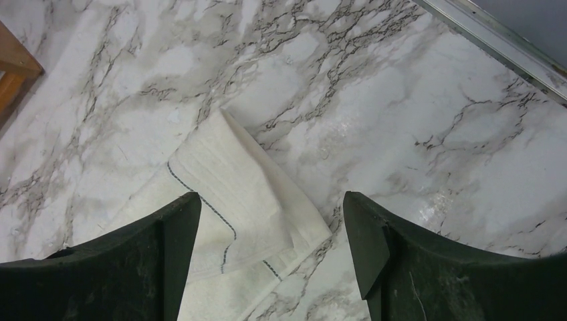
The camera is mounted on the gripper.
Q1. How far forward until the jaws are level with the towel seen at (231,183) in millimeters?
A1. 64 mm

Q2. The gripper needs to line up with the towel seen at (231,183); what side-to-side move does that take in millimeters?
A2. 39 mm to the left

